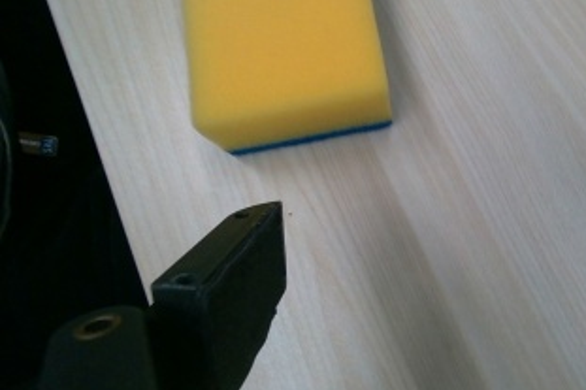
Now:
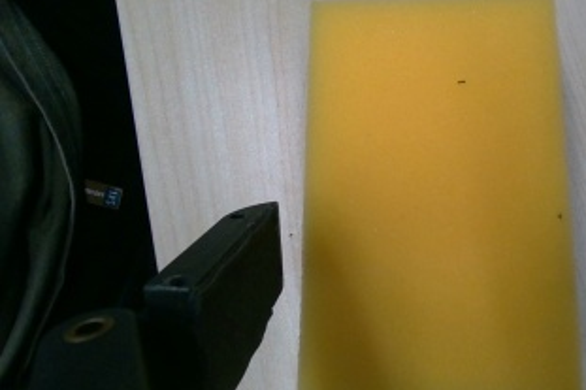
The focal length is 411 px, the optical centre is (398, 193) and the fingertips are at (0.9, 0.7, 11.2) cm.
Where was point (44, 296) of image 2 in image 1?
out of view
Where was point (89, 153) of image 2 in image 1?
[19, 110]
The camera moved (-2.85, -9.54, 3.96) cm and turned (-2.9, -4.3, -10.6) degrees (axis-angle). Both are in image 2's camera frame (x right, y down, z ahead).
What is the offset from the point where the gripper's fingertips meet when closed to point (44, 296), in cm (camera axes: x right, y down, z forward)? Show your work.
Match in image 1: out of view, so can't triangulate
Depth by eye ≈ 23.4 cm
Right of the camera ≈ -20.4 cm
Down from the camera ≈ 5.9 cm
From the fingertips = (right, down, depth) - fingertips = (-20.4, 5.9, 23.4) - (0.9, 0.7, 11.2) = (-21.3, 5.2, 12.2) cm
Between the fingers? no
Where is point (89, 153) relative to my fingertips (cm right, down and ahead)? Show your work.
Match in image 1: (19, 110)
Lens distortion: small
With the camera's turn undone = (19, 110) rotated by (2.9, 4.3, 10.6) degrees = (89, 31)
Parallax in y = 31 - 153 = -122 px
Pixels from centre = 31 - 193 = -162 px
Depth = (focal length * move down - pixels from centre * move ahead) / parallax = (411 * (-9.54) - (-162) * 3.96) / (-122) = (-3920.94 - (-641.52)) / (-122) = -3279.42 / (-122) = 26.9 cm
Right of the camera ≈ -20.5 cm
Down from the camera ≈ -2.7 cm
From the fingertips = (right, down, depth) - fingertips = (-20.5, -2.7, 26.9) - (0.9, 0.7, 11.2) = (-21.4, -3.4, 15.7) cm
Between the fingers? no
